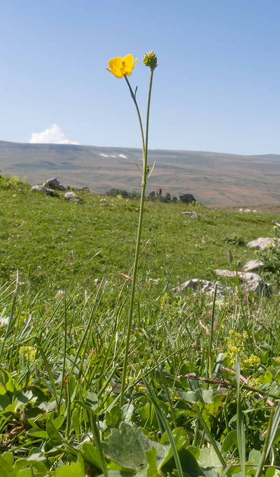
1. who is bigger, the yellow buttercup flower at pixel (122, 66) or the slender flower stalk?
the slender flower stalk
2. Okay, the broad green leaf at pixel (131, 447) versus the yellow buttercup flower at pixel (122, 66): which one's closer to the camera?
the broad green leaf
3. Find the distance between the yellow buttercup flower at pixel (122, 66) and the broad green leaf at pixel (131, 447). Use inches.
10.2 in
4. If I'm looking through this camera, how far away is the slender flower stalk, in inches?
10.2 in
